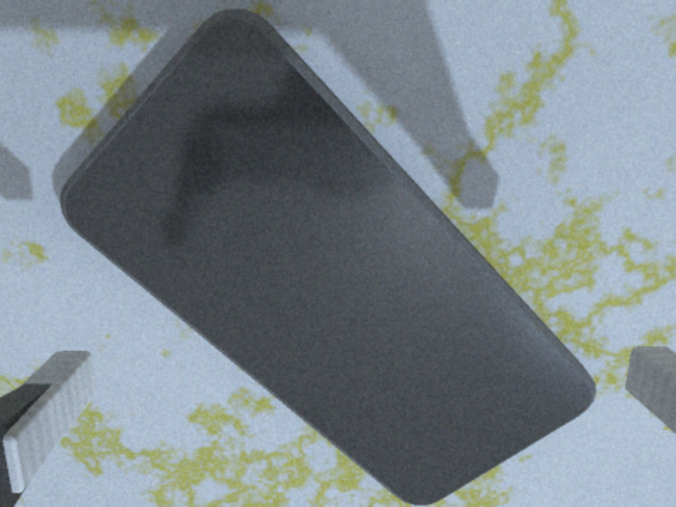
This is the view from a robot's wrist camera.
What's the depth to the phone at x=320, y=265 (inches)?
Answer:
5.4 in
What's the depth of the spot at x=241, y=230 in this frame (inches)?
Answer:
5.2 in
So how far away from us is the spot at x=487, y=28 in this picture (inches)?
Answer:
4.8 in
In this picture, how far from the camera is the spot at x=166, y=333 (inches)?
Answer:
6.1 in
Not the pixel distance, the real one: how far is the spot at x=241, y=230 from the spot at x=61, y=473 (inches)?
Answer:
4.6 in
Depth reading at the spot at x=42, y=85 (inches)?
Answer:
4.9 in
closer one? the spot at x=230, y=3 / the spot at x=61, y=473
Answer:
the spot at x=230, y=3
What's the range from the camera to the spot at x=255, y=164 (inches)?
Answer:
5.0 in
